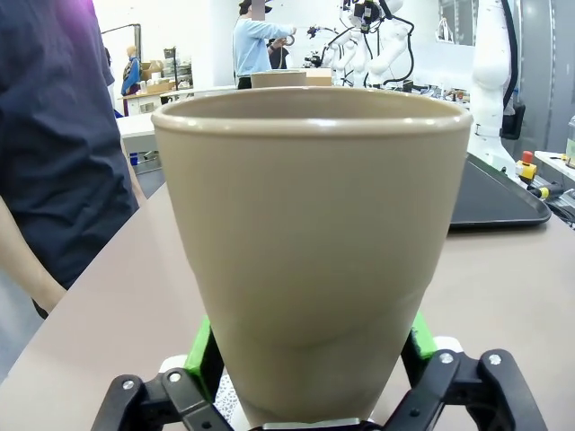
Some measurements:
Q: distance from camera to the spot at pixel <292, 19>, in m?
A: 4.78 metres
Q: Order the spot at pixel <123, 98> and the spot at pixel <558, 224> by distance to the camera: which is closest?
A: The spot at pixel <558, 224>
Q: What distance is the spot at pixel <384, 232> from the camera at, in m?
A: 0.06 metres
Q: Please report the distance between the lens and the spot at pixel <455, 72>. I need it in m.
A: 2.09 metres
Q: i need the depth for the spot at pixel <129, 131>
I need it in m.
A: 1.05 metres
